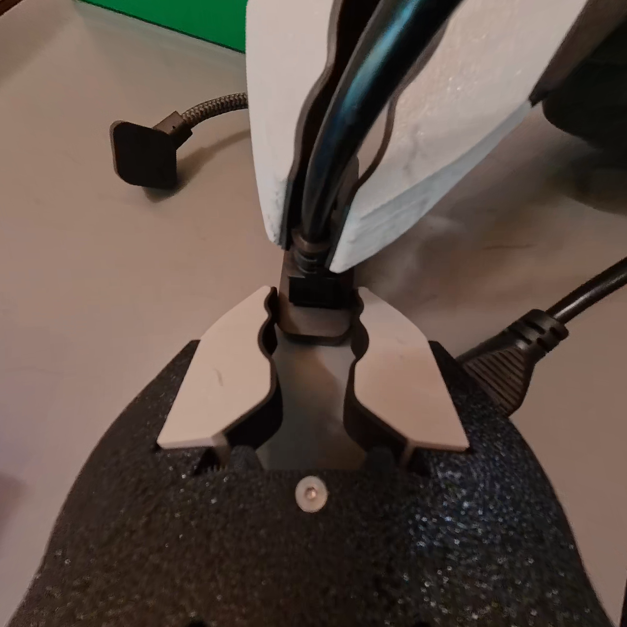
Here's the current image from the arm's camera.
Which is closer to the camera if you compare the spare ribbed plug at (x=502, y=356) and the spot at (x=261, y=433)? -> spot at (x=261, y=433)
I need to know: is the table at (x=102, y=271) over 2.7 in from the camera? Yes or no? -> Yes
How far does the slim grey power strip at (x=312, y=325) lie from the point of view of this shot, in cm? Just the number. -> 13.0
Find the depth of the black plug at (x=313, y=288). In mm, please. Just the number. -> 115
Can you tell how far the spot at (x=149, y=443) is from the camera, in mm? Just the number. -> 61
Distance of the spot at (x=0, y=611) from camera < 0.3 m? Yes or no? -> Yes
